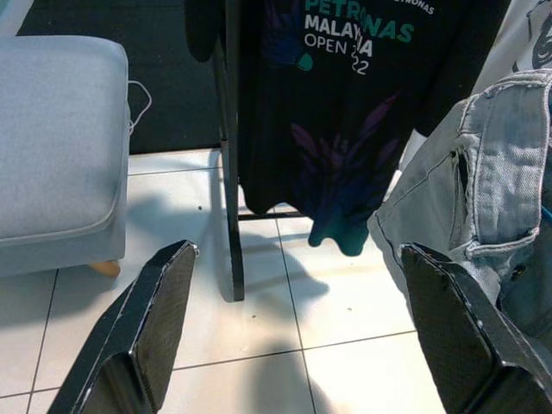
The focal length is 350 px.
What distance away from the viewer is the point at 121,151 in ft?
2.294

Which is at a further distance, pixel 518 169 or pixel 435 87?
pixel 435 87

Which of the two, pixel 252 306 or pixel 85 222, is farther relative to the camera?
pixel 252 306

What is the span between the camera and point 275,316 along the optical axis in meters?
0.822

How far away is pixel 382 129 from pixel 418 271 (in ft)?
1.516

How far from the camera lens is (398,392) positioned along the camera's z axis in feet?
2.469

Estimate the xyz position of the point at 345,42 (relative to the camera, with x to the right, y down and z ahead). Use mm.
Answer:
(88, -216, 470)

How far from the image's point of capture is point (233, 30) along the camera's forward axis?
483 mm

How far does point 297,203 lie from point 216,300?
318 mm

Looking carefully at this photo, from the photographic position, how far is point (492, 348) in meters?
0.067

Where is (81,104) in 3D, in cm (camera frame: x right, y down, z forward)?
(-38.2, -18.9, 66.9)

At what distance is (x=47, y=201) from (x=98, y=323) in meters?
0.600

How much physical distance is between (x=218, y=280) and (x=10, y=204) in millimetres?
453

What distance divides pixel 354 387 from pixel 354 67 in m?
0.648

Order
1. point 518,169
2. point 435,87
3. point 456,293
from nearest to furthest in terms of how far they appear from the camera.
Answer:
point 456,293 → point 518,169 → point 435,87

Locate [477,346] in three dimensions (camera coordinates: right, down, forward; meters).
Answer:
(0.040, 0.029, 0.071)

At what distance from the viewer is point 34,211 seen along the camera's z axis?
0.566 meters

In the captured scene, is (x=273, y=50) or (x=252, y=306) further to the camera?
(x=252, y=306)

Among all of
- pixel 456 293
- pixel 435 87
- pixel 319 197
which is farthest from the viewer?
pixel 319 197

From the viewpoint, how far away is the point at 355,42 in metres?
0.462

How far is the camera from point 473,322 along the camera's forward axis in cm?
7.3

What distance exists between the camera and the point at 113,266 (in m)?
0.804

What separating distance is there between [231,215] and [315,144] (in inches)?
10.32
